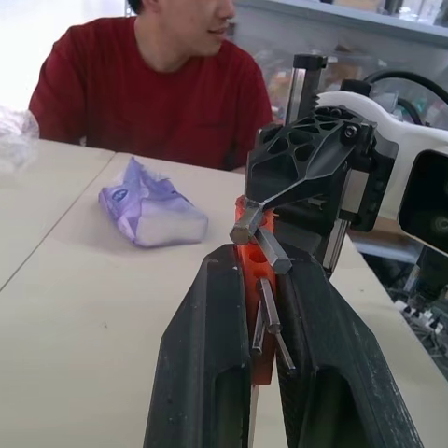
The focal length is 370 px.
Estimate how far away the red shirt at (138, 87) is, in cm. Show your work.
Actual span: about 50.7 cm
Edges: (41, 70), (270, 110)
Span in the image = sqrt((270 - 41)^2 + (110 - 70)^2) = 232 px
Depth = focal length * actual span / span in the image = 370 * 50.7 / 232 = 80.9 cm
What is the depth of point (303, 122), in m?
0.147
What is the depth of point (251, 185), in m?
0.113
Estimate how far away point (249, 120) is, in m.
0.856
